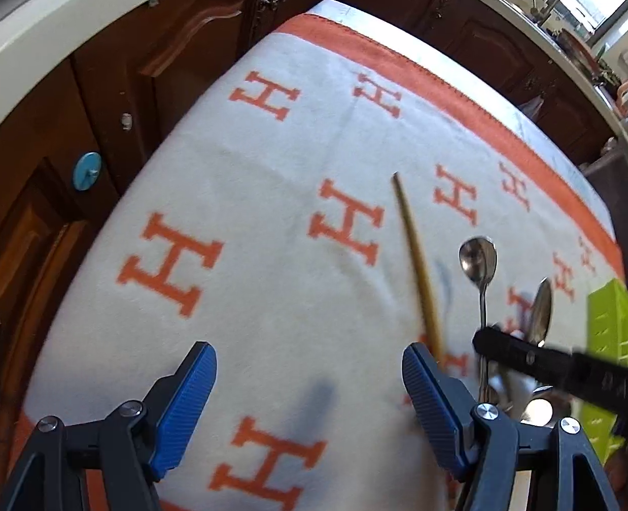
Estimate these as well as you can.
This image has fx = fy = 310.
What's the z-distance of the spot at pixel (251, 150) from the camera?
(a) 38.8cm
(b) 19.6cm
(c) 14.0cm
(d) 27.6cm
b
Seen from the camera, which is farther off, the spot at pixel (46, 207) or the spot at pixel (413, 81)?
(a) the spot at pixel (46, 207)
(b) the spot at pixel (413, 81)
b
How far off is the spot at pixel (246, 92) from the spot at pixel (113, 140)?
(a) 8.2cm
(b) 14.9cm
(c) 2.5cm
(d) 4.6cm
b
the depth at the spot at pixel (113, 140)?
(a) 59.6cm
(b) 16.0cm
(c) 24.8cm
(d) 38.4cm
c
